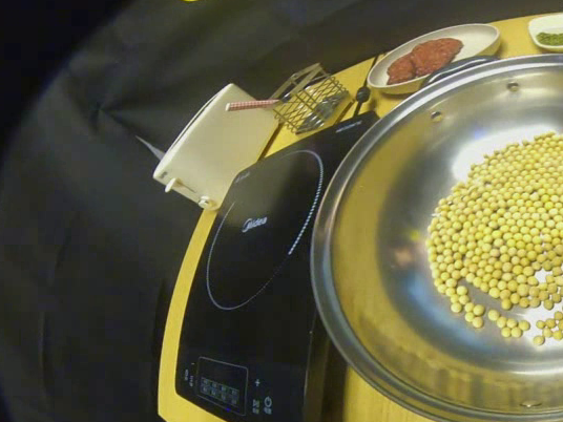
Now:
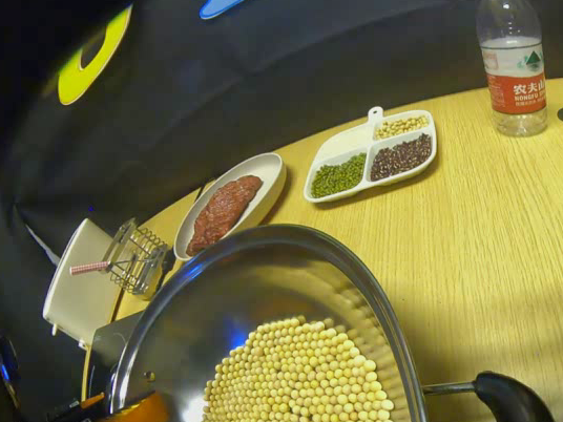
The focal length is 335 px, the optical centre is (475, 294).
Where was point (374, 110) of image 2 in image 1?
out of view
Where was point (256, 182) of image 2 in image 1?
[458, 43]
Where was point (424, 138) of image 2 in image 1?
out of view
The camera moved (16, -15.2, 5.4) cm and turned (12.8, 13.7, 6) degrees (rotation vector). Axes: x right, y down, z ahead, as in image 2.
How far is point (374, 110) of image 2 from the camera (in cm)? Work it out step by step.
Match in image 1: out of view, so can't triangulate
Depth ≈ 41.4 cm
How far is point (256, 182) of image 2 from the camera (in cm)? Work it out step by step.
Match in image 1: (458, 43)
Lens distortion: too large to triangulate
Depth ≈ 40.5 cm
